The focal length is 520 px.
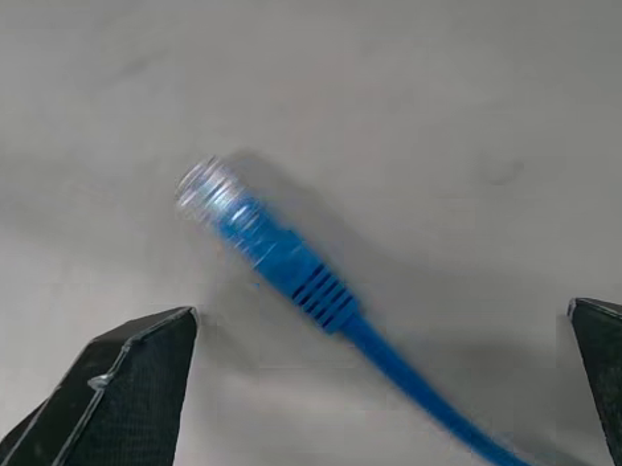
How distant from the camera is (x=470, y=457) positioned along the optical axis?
0.104 m

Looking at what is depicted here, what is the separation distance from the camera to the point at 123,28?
10.3cm

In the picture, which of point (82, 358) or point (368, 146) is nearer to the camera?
point (82, 358)

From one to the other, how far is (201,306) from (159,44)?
5.1cm

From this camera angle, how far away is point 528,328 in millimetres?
103

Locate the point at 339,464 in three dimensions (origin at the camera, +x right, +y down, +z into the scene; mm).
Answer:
(6, 47, 104)

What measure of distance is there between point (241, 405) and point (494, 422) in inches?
2.04

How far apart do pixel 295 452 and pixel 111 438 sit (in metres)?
0.047

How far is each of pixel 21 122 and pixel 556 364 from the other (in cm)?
11.6

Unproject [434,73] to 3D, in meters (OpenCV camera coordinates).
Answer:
(0.024, -0.031, 0.103)

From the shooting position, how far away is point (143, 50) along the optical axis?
103mm

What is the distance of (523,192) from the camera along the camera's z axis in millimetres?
104

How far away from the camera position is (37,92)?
0.338 ft

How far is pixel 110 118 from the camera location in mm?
104

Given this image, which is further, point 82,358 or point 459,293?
point 459,293

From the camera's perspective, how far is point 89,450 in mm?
62

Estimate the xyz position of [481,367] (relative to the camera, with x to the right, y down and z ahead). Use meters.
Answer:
(0.035, 0.027, 0.104)

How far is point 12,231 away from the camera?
0.104m

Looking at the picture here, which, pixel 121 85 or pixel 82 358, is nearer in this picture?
pixel 82 358

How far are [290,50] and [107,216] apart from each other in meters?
0.048

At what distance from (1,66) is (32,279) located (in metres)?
0.041
